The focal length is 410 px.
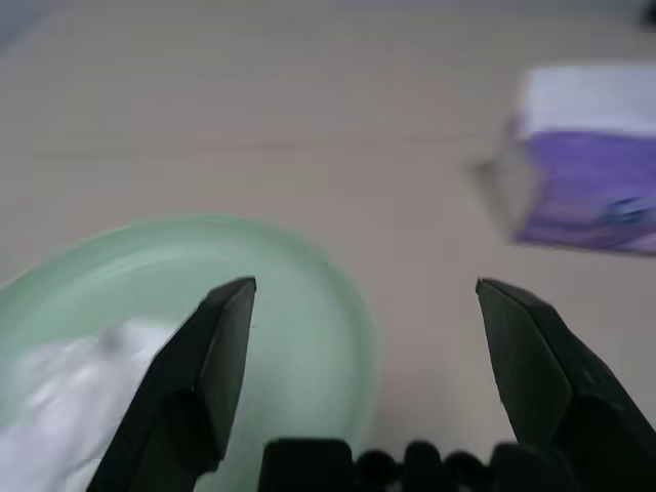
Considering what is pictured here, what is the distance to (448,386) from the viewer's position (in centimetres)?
21.3

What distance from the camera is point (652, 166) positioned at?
0.925 feet

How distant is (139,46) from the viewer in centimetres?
61.1

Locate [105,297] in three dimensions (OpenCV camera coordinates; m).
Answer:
(-0.126, 0.028, 0.225)

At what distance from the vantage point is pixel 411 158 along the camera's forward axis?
1.312 feet

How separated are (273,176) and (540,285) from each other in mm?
229

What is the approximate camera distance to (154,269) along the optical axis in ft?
0.784

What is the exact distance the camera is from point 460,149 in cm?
42.2

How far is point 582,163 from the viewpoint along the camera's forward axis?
0.923 ft

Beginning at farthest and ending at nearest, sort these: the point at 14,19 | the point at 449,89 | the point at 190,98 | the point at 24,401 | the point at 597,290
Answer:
the point at 14,19, the point at 449,89, the point at 190,98, the point at 597,290, the point at 24,401

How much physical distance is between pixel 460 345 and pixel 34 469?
0.694 feet

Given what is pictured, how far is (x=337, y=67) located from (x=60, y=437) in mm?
563

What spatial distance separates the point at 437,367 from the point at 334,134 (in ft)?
0.925

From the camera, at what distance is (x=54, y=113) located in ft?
1.385

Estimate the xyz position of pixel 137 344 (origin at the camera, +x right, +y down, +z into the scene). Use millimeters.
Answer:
(-95, 48, 200)

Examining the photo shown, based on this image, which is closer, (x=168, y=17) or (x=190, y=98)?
(x=190, y=98)

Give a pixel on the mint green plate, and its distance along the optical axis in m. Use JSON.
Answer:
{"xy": [308, 308], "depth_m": 0.246}

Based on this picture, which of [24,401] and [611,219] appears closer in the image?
[24,401]
